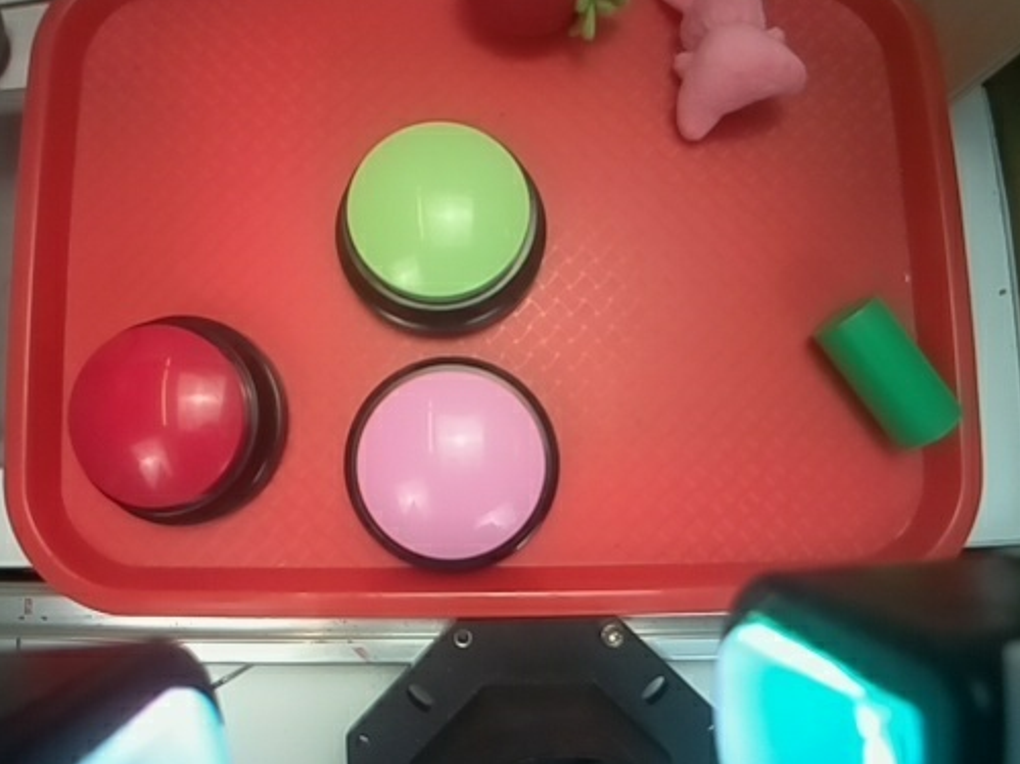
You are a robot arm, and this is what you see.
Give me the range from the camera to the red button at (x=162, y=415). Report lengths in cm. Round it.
25

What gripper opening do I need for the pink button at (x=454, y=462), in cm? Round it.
8

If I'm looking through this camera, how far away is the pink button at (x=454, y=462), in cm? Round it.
25

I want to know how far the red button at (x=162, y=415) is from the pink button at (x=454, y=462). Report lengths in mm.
109

